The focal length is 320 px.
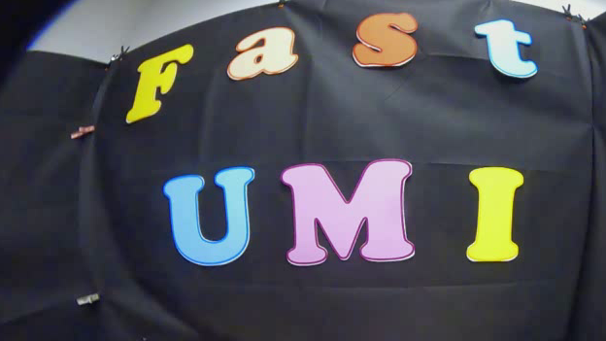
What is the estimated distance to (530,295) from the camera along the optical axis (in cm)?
69.6

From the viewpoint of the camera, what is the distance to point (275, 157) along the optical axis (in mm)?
956

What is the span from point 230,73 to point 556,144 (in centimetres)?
111.0

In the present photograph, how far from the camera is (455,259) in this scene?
2.532 feet

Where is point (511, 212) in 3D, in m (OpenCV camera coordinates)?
(0.590, 0.116, 0.766)

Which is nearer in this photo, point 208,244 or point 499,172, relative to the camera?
point 499,172

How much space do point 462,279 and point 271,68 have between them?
972mm

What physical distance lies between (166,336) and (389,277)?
0.91 meters

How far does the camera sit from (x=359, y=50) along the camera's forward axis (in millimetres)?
971

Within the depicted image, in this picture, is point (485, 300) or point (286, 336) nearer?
point (485, 300)

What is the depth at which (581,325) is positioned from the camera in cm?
60.3

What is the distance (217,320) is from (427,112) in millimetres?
989

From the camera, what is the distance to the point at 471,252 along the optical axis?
0.77 meters

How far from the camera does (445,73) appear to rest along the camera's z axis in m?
0.89

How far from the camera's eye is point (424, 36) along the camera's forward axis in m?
0.93

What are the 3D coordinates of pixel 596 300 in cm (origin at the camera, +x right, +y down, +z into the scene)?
(86.4, 41.0, 57.0)

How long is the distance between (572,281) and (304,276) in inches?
33.62

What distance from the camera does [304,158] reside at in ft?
3.06

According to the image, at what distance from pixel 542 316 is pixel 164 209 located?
132.9cm

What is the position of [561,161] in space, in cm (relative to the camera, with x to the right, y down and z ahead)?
(77.3, -8.4, 75.6)

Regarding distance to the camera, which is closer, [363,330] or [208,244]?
[363,330]
